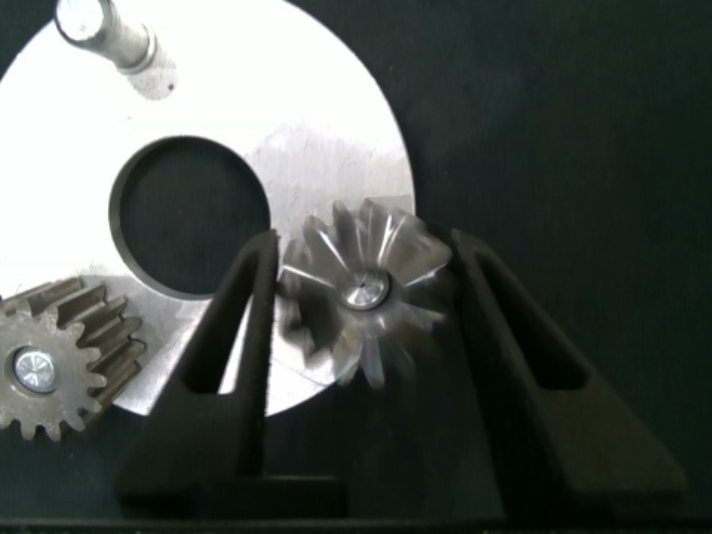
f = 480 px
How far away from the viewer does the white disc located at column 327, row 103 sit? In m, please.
0.138 m from the camera.
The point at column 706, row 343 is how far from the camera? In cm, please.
Roughly 16.2 cm.
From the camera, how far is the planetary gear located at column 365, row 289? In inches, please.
Around 4.3 in.
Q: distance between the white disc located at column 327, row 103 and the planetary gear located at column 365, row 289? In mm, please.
It's about 61 mm.
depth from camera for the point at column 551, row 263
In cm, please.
Depth: 15.5 cm.
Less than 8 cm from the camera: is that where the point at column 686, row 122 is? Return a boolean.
False
